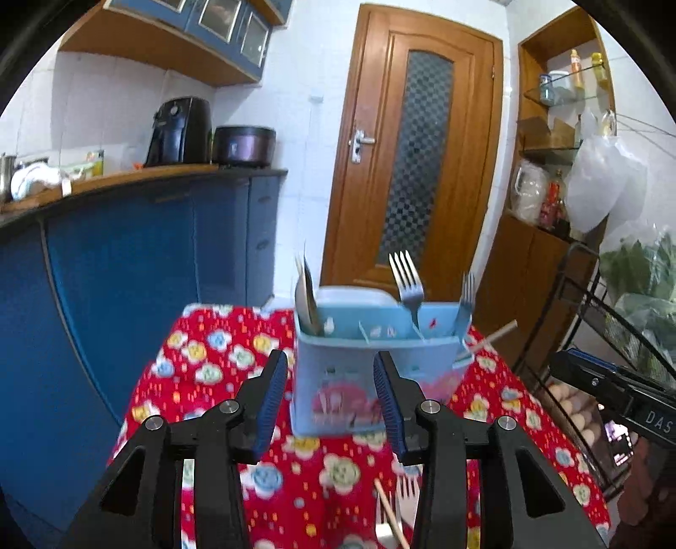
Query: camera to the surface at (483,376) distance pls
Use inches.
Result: About 14.3in
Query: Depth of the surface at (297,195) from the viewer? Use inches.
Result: About 53.7in
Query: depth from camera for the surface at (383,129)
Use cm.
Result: About 113.5cm
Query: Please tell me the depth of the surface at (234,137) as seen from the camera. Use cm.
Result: About 96.5cm
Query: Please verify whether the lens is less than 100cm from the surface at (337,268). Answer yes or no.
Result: No
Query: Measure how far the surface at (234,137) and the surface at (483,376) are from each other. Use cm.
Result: About 122.9cm
